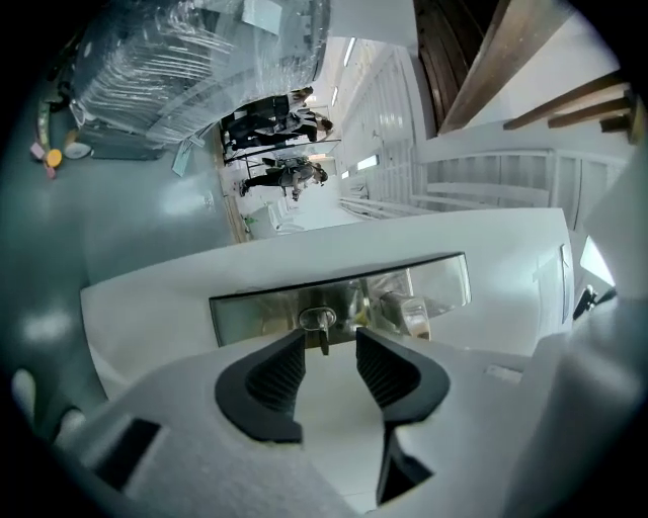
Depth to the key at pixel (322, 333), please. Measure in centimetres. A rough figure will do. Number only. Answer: 14
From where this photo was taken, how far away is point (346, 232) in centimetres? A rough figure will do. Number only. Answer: 16
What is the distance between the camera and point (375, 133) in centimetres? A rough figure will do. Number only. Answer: 208
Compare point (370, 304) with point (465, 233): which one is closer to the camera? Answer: point (370, 304)
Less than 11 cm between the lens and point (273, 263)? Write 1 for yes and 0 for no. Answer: 0
